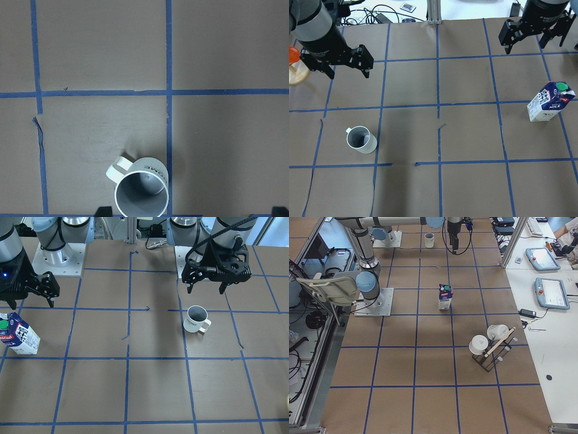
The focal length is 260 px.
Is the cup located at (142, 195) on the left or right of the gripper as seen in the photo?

left

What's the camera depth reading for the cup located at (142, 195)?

approx. 48.2 centimetres

